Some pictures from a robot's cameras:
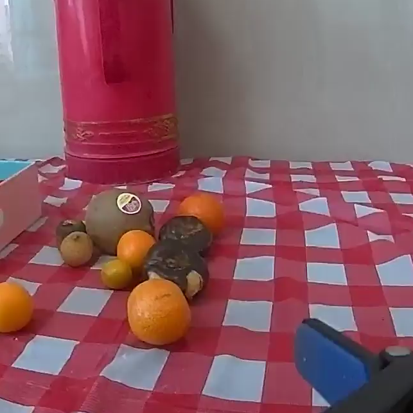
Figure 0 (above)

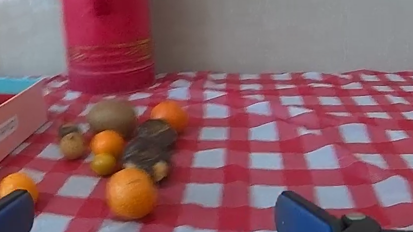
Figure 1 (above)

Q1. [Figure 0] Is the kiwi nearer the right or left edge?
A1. left

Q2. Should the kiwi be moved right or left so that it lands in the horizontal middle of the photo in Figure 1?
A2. right

